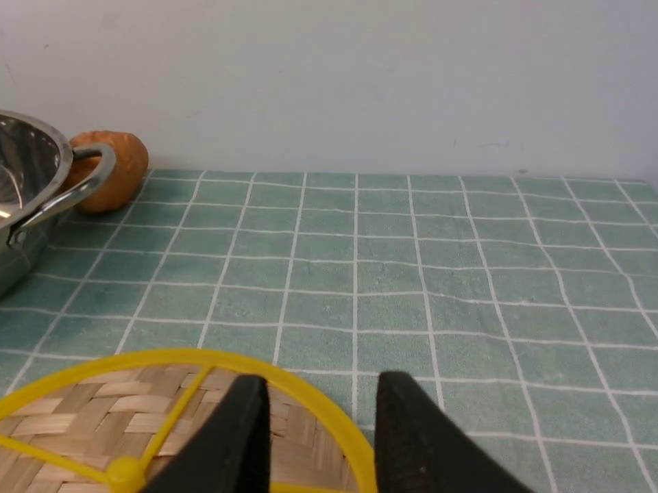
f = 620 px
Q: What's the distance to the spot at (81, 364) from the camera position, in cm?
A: The spot at (81, 364) sits about 34.4 cm away.
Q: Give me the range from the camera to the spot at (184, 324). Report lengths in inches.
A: Estimated at 15.4 in.
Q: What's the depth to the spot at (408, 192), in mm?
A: 551 mm or so.
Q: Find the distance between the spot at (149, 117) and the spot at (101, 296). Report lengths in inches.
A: Roughly 8.3 in in a straight line.
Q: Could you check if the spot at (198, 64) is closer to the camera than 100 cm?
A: Yes.
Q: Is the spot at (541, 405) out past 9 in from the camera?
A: Yes.
